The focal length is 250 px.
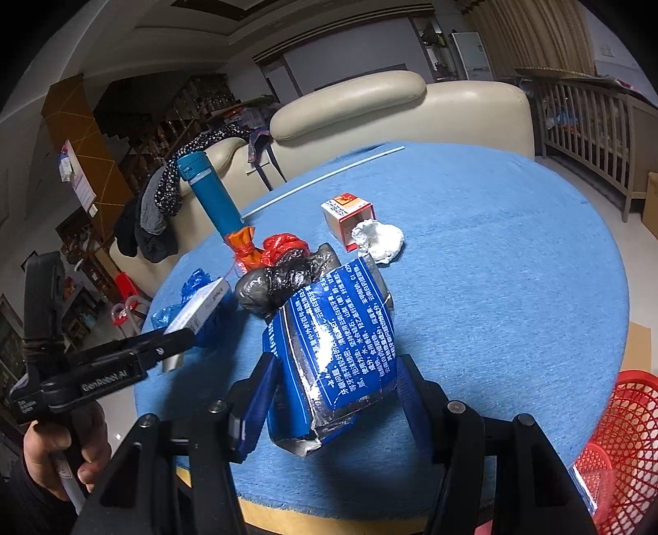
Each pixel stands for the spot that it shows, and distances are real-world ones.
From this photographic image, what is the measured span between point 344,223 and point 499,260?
0.186 m

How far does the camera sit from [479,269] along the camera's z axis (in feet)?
0.721

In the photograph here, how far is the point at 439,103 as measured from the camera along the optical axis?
0.554 meters

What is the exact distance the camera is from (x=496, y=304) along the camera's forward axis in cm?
18.4

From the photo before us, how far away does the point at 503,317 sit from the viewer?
0.173 m

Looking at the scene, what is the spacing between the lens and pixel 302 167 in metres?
0.801

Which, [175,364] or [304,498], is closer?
[304,498]

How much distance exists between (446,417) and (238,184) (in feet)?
3.318

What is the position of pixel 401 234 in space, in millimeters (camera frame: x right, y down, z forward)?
(78, -63, 274)

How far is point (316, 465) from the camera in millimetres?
147

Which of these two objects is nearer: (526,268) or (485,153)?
(526,268)

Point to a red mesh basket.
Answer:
(617, 444)

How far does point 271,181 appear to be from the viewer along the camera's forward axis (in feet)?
2.815

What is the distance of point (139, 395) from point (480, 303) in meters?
0.447

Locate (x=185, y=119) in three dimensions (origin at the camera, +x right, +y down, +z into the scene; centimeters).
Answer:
(-215.6, -248.8, 260.7)

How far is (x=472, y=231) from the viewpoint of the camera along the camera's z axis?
10.34 inches

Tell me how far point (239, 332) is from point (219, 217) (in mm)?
317

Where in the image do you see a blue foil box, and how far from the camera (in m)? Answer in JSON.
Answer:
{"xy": [337, 345], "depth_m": 0.114}

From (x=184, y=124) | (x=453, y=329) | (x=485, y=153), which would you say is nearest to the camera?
(x=453, y=329)
